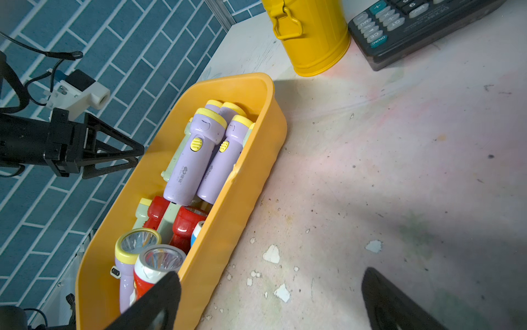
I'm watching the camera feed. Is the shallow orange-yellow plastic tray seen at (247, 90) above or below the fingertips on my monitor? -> The shallow orange-yellow plastic tray seen at (247, 90) appears above the fingertips in the image.
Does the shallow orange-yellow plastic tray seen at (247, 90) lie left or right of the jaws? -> Confirmed: left.
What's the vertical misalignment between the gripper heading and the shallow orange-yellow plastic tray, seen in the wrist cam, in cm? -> A correction of 6.6cm up.
